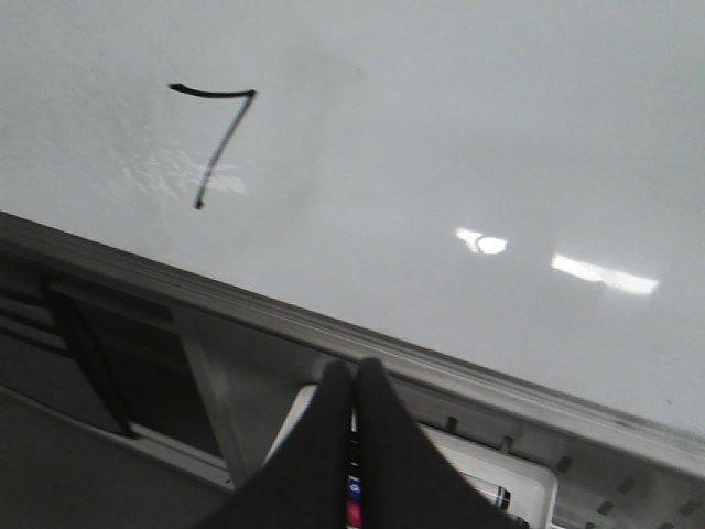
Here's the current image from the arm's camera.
The z-distance from the camera to the surface at (604,455) is 26 centimeters.
The distance from the camera to the surface at (533,25) is 25 centimeters.
From the lens, the rail located at (463,376) is about 27 centimeters away.
In camera coordinates, the surface at (646,51) has a depth of 24 centimeters.
